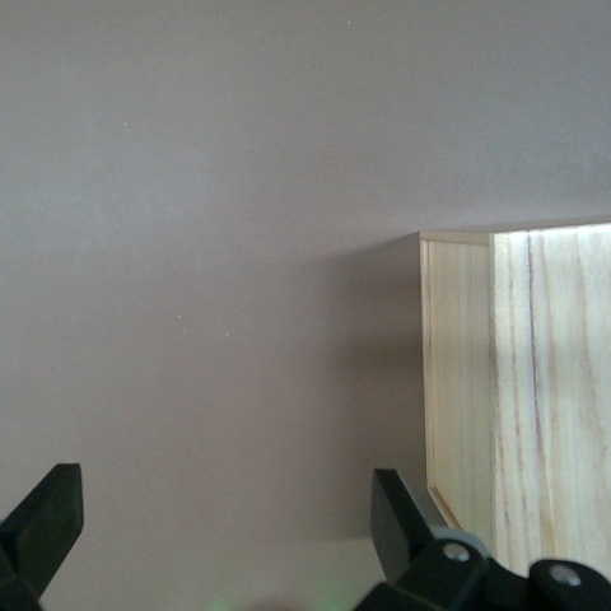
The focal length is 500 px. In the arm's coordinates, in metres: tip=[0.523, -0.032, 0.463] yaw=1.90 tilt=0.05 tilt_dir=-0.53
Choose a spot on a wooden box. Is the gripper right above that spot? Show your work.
Wooden box: pixel (544, 315)
Going straight down, the gripper lands at: (264, 316)
Error right in the picture ~ 0.239 m
Error up in the picture ~ 0.024 m
Picture right, in the arm's axes = (cos(yaw), sin(yaw)) = (cos(1.90), sin(1.90)) = (-0.323, 0.946)
Picture up, in the arm's axes = (-sin(yaw), cos(yaw)) = (-0.946, -0.323)
Move = error right * picture right + error up * picture up = 0.239 * (-0.323, 0.946) + 0.024 * (-0.946, -0.323) = (-0.100, 0.218) m
Target = tip + move = (0.523, -0.032) + (-0.100, 0.218) = (0.423, 0.186) m
Distance to move = sqrt((-0.100)**2 + 0.218**2) = 0.240 m
Lined up (within 0.02 m)? 0.240 >= 0.02, so no
